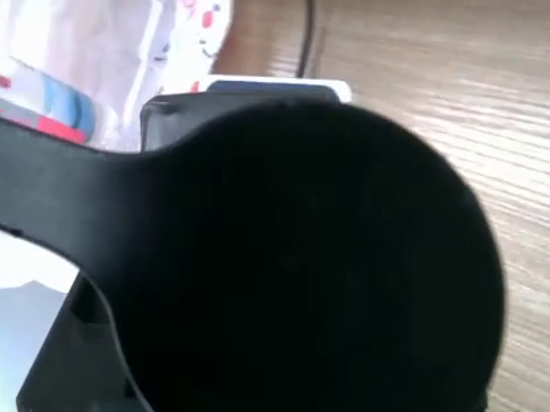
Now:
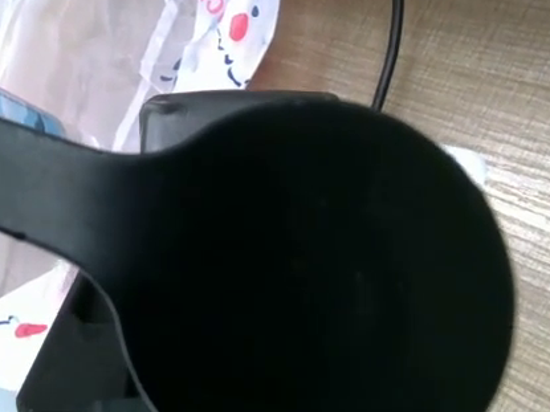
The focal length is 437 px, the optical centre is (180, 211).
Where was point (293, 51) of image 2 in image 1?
[247, 30]
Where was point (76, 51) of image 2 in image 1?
[88, 44]
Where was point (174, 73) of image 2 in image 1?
[164, 54]
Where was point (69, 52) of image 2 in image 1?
[83, 46]
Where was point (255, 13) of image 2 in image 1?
[217, 9]
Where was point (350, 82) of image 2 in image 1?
[287, 49]
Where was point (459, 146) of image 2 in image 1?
[357, 84]
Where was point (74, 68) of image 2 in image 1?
[89, 58]
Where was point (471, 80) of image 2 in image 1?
[362, 40]
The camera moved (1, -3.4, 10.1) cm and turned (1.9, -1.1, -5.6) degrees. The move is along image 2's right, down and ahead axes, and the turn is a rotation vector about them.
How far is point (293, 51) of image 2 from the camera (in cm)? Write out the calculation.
Same point in image 1: (247, 30)
Lens distortion: small
With the camera's turn undone = (247, 30) rotated by (-1.9, 1.1, 5.6) degrees = (271, 54)
Parallax in x = 271 - 293 = -22 px
Pixels from centre = 271 - 180 = 91 px
Depth = (focal length * move right - pixels from centre * move ahead) / parallax = (437 * 1 - 91 * 10.1) / (-22) = (437 - 919.1) / (-22) = -482.1 / (-22) = 21.9 cm
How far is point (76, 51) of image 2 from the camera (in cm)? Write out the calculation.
Same point in image 1: (88, 44)
Lens distortion: small
With the camera's turn undone = (88, 44) rotated by (-1.9, 1.1, 5.6) degrees = (114, 53)
Parallax in x = 114 - 76 = 38 px
Pixels from centre = 114 - 180 = -66 px
Depth = (focal length * move right - pixels from centre * move ahead) / parallax = (437 * 1 - (-66) * 10.1) / 38 = (437 - (-666.6)) / 38 = 1103.6 / 38 = 29.0 cm
